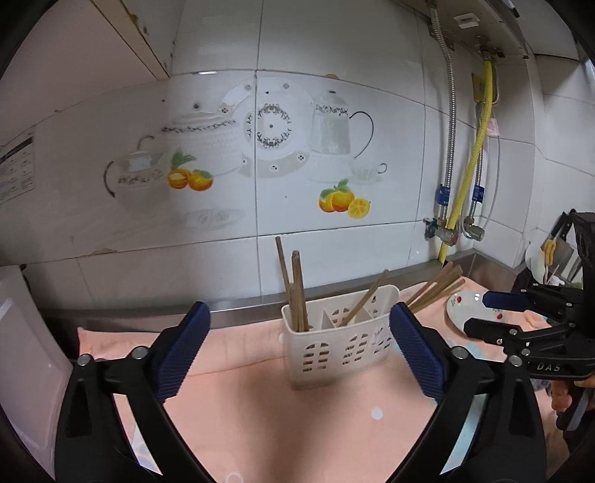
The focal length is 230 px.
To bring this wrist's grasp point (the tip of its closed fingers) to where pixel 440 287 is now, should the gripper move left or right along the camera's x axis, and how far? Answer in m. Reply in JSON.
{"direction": "right", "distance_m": 0.202}

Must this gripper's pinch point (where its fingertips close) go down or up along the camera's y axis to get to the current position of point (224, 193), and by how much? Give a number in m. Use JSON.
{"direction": "up", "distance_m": 0.100}

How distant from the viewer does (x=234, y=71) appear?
243mm

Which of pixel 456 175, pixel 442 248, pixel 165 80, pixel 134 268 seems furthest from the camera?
pixel 442 248

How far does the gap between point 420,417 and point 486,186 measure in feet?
2.07

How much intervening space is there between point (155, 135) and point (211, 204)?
0.13 meters

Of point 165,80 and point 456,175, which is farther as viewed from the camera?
point 456,175

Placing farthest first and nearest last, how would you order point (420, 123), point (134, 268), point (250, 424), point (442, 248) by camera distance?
point (442, 248)
point (420, 123)
point (134, 268)
point (250, 424)

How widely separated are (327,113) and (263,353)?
0.41 m

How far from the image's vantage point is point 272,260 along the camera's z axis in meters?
0.37

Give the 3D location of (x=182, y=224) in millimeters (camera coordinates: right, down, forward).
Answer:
(-170, -23, 299)

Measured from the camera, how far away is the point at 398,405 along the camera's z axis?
0.900 feet

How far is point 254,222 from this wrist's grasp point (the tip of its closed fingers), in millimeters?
225

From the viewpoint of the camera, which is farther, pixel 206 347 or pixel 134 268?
pixel 206 347

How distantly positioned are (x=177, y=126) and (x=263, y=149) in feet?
0.42

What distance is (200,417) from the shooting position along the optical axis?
24.7 cm

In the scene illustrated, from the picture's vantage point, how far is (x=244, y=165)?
30.0 centimetres

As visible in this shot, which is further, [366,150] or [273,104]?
[366,150]

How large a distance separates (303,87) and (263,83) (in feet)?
0.20

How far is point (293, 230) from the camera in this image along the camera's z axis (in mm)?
362

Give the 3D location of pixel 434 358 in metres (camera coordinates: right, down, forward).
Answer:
(0.049, 0.043, 0.065)

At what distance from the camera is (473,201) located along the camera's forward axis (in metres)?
0.45

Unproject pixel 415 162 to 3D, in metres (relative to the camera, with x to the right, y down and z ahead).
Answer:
(0.229, -0.155, 0.393)

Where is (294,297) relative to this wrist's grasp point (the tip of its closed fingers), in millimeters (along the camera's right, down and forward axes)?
(-6, 29, 120)

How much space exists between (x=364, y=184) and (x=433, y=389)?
1.157 ft

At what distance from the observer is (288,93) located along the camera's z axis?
279mm

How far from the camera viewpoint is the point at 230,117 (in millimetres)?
269
